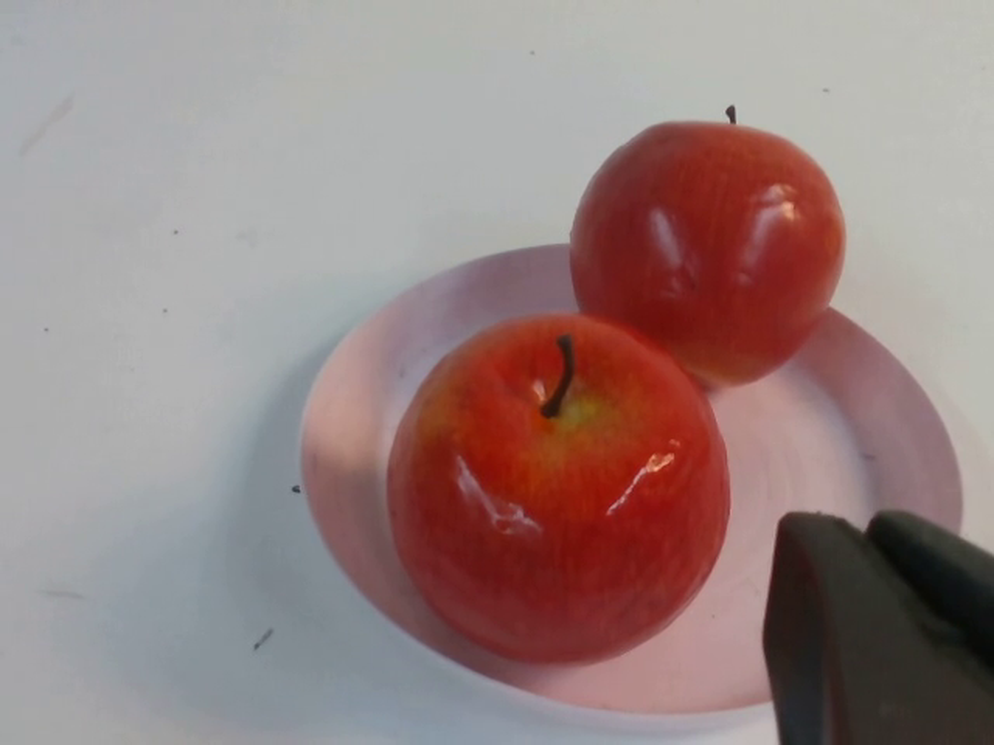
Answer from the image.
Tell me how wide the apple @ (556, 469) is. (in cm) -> About 7.7 cm
